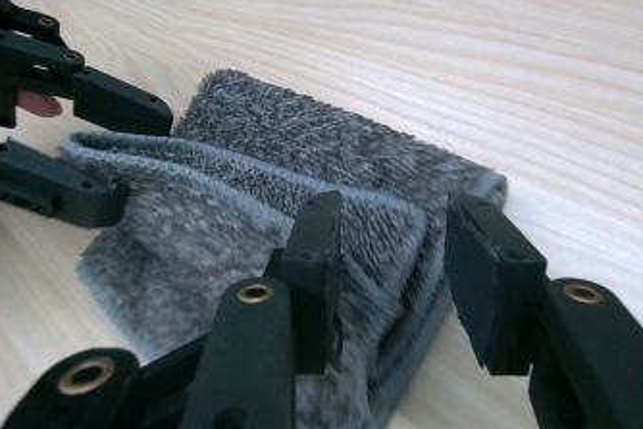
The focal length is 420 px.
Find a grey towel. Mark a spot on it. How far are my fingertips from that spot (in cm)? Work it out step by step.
Where the fingertips would meet: pixel (390, 222), depth ≈ 11.2 cm
Grey towel: pixel (266, 149), depth ≈ 18.3 cm
Ahead = object depth - fingertip depth = 18.3 - 11.2 = 7.1 cm
Right of the fingertips ≈ -4.9 cm
Down from the fingertips ≈ -2.8 cm
Straight-line distance = √(ahead² + right² + down²) = √(7.1² + (-4.9)² + (-2.8)²) = 9.1 cm
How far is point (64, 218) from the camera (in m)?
0.148
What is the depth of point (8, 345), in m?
0.191
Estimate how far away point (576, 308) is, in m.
0.066
